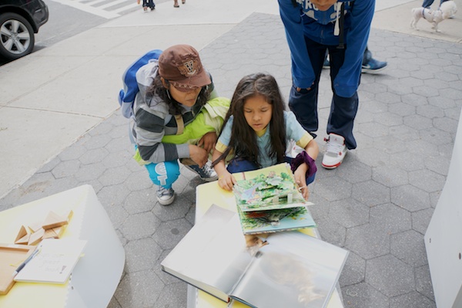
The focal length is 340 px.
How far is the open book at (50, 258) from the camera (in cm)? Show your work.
Endpoints: (14, 279), (86, 241)
Actual span ≈ 30.8 cm
Span in the image = √((86 - 14)² + (279 - 241)²) = 81 px
Distance = focal length × actual span / span in the image = 340 × 30.8 / 81 = 129.3 cm
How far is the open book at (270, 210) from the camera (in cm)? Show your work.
Endpoints: (239, 219), (312, 204)
Actual span ≈ 28.2 cm
Span in the image = √((312 - 239)² + (219 - 204)²) = 75 px
Distance = focal length × actual span / span in the image = 340 × 28.2 / 75 = 127.8 cm
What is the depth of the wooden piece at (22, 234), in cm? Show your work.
Endpoints: (24, 225), (15, 244)
Actual span ≈ 8.2 cm
Span in the image = √((24 - 15)² + (244 - 225)²) = 21 px
Distance = focal length × actual span / span in the image = 340 × 8.2 / 21 = 132.8 cm
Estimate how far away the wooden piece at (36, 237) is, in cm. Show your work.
Endpoints: (27, 243), (44, 232)
Actual span ≈ 8.0 cm
Span in the image = √((44 - 27)² + (243 - 232)²) = 20 px
Distance = focal length × actual span / span in the image = 340 × 8.0 / 20 = 136.0 cm
